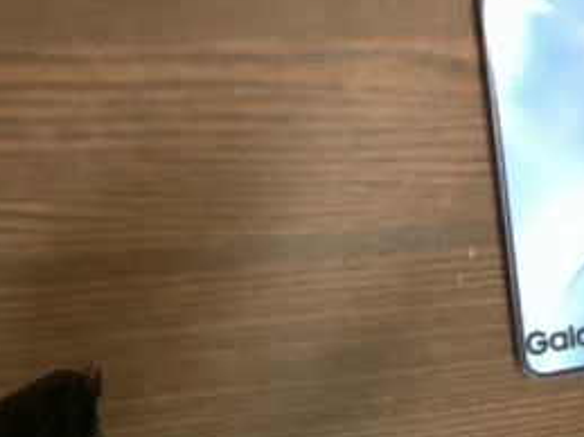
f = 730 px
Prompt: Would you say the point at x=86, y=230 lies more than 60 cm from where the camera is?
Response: Nope.

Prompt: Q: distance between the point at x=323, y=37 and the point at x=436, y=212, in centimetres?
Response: About 7.9 cm.

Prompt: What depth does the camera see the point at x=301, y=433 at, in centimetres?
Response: About 27.9 cm.

